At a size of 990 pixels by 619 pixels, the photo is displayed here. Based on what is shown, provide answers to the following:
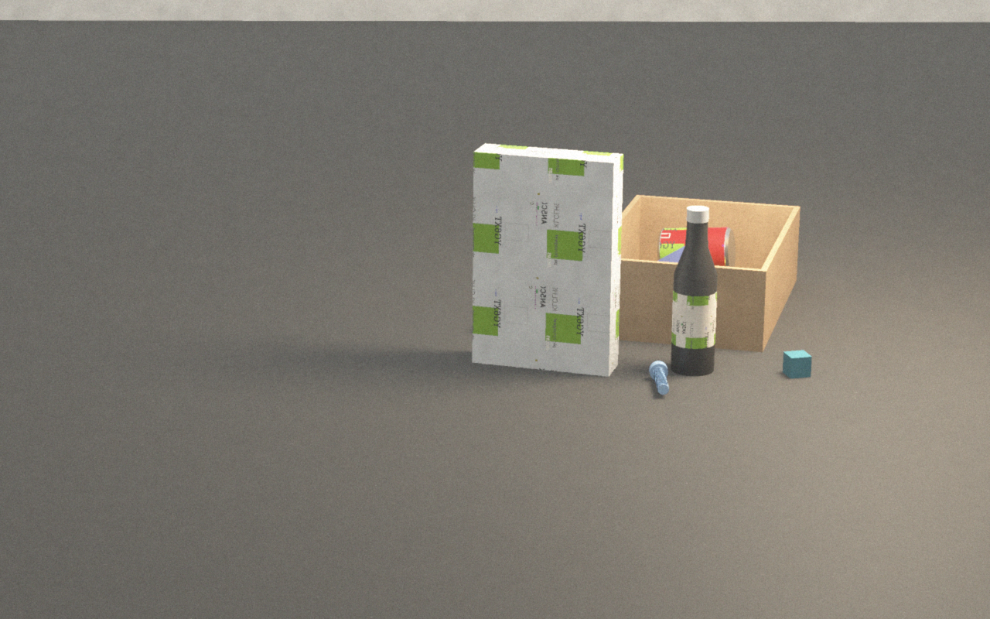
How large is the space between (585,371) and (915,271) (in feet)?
2.506

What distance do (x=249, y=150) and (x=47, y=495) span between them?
180.6 cm

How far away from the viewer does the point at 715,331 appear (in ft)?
10.664

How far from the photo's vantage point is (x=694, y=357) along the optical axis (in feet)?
10.264

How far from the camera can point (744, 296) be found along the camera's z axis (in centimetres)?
322.5

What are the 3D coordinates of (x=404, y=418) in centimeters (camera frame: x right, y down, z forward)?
(-11.7, 14.2, 296.5)

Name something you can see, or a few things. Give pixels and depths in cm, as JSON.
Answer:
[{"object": "box", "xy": [547, 258], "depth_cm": 310.8}, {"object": "bolt", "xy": [660, 376], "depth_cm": 307.5}]

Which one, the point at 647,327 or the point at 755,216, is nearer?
the point at 647,327

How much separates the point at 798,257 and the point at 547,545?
1285 mm

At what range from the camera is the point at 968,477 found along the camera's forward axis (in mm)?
2777

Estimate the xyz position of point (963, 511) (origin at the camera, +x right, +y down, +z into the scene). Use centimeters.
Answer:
(55.0, 23.7, 267.1)

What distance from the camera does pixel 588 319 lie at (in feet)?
10.220

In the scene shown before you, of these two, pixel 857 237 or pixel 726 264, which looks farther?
pixel 857 237

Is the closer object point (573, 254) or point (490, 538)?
point (490, 538)

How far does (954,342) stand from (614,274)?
21.40 inches

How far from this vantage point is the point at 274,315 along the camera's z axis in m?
3.392

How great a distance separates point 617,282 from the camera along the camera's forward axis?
3128 mm

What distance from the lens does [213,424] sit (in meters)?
2.936
